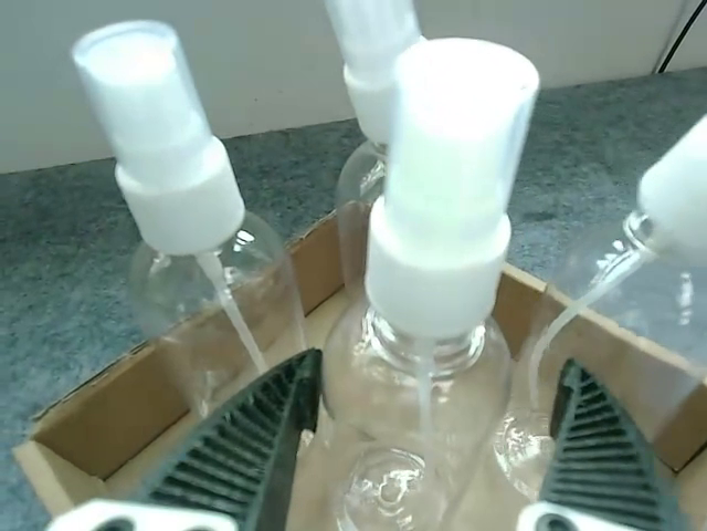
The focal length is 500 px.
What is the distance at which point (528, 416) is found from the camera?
18.3 cm

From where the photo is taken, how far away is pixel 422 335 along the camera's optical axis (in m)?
0.083

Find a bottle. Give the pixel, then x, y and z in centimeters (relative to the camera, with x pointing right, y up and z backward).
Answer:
[442, 232], at (1.0, 0.5, -6.9)

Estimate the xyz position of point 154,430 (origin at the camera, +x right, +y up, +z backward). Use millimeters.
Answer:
(-76, -59, -180)

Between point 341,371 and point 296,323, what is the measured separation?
0.149ft

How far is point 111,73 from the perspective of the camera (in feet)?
0.273

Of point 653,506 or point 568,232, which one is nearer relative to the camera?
point 653,506

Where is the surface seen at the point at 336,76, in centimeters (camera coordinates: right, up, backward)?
(-1.9, 12.1, -31.9)

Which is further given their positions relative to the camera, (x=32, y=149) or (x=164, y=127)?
(x=32, y=149)

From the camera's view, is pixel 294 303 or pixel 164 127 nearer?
pixel 164 127

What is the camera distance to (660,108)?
1.120 feet

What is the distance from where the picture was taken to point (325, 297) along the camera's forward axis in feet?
0.733

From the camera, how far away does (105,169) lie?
0.307 metres

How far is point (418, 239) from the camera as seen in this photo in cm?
7.0

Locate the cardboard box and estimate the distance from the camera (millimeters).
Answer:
(94, 426), 160 millimeters

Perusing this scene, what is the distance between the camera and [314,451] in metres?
0.178

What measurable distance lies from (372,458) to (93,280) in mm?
192

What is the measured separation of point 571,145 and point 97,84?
293 mm

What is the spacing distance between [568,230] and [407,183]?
0.218 m
